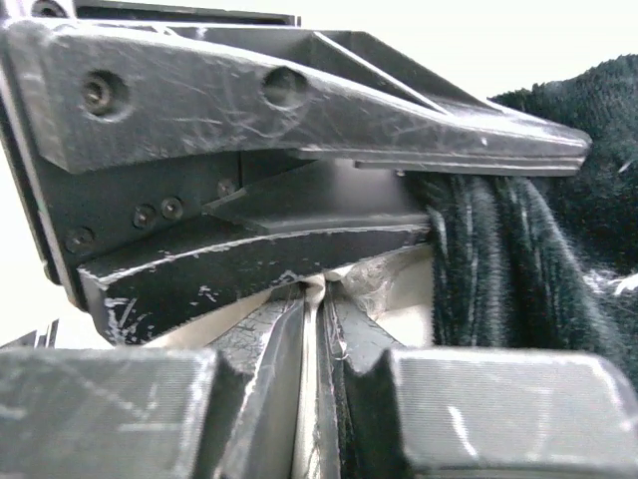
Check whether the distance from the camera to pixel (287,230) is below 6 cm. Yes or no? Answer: no
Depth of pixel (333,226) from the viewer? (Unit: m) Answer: Depth: 0.080 m.
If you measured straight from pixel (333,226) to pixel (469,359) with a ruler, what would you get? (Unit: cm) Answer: Approximately 4.9 cm.
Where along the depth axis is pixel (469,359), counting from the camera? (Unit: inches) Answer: About 1.3 in from the camera.
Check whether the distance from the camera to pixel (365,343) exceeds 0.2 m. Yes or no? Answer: no
